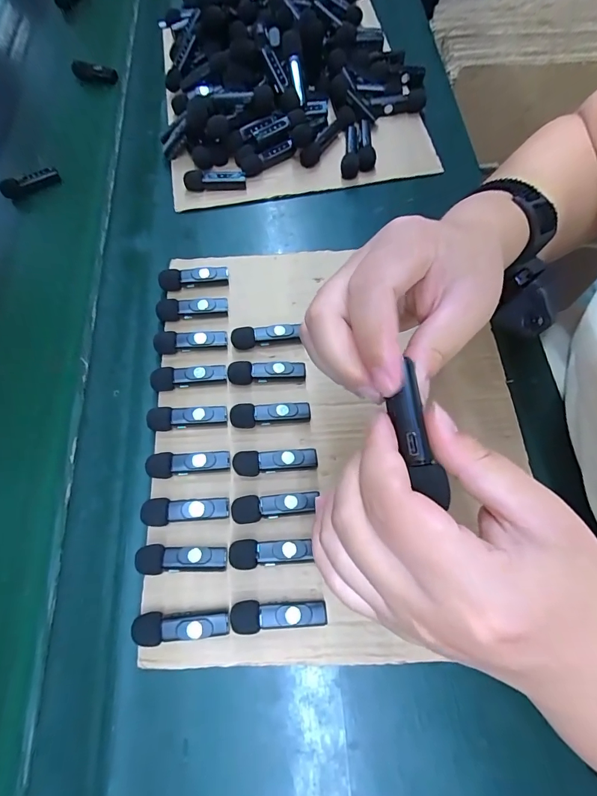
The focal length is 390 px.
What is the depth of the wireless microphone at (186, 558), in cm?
28.5
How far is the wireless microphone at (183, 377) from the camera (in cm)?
33.7
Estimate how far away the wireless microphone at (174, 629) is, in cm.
26.9
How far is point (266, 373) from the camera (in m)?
0.33
